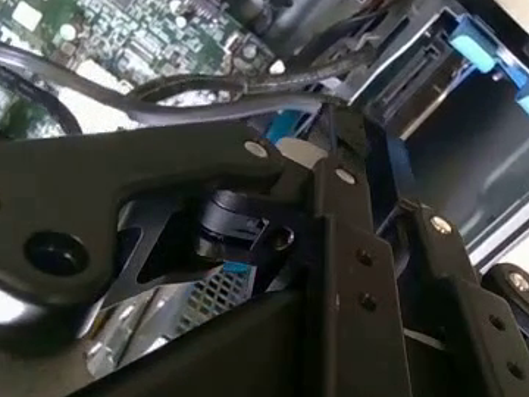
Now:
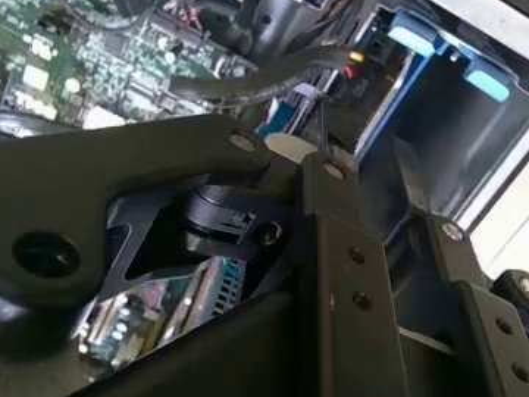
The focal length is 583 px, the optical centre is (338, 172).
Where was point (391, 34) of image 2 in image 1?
[453, 42]
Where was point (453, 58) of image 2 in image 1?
[495, 77]
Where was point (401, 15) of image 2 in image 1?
[467, 23]
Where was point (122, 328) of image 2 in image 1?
hidden
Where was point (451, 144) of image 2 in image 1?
[468, 165]
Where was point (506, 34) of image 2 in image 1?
out of view
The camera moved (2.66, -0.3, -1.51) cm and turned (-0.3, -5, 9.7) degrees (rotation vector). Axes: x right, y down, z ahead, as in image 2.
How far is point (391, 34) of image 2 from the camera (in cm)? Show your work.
Match in image 1: (453, 42)
Lens distortion: small
With the camera's turn undone = (453, 42) rotated by (0.3, 5, -9.7) degrees = (482, 14)
Parallax in x = 482 − 391 = 91 px
Pixels from centre = 482 − 338 = 144 px
Depth = (focal length × move right − pixels from centre × move ahead) ÷ parallax = (583 × 2.66 − 144 × (-1.51)) ÷ 91 = (1550.78 − (-217.44)) ÷ 91 = 1768.22 ÷ 91 = 19.4 cm
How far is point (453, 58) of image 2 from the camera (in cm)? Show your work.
Match in image 1: (495, 77)
Lens distortion: small
With the camera's turn undone = (495, 77) rotated by (0.3, 5, -9.7) degrees = (532, 41)
Parallax in x = 532 − 453 = 79 px
Pixels from centre = 532 − 338 = 194 px
Depth = (focal length × move right − pixels from centre × move ahead) ÷ parallax = (583 × 2.66 − 194 × (-1.51)) ÷ 79 = (1550.78 − (-292.94)) ÷ 79 = 1843.72 ÷ 79 = 23.3 cm
